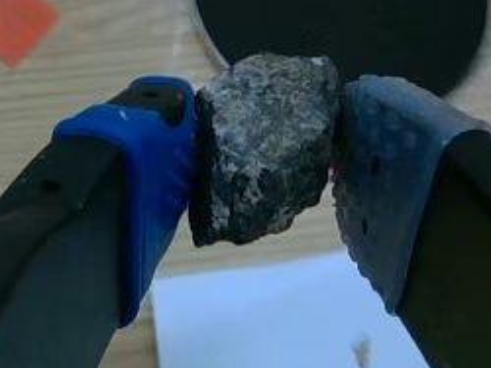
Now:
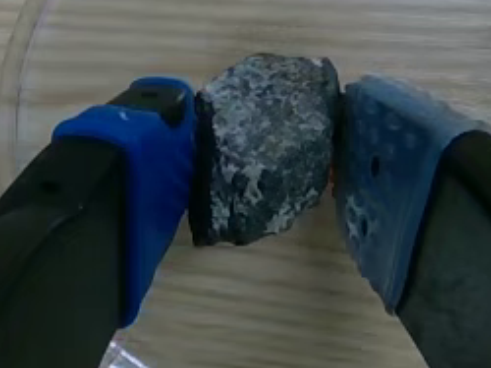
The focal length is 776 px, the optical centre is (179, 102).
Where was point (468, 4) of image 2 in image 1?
out of view
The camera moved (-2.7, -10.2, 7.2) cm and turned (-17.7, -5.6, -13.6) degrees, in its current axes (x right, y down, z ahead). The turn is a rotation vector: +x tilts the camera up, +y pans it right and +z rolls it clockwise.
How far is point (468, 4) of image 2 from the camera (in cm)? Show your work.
Same point in image 1: out of view, so can't triangulate
Depth ≈ 12.5 cm
